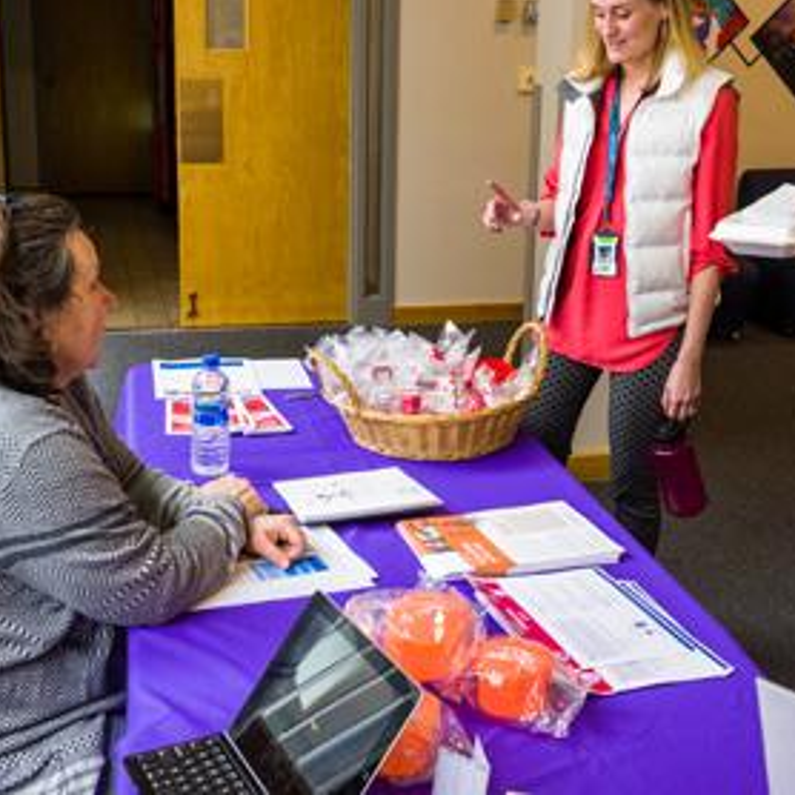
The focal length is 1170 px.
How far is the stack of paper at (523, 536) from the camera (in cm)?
159.1
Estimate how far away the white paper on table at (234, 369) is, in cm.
231.6
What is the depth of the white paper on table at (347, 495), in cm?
172.0
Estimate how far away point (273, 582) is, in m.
1.490
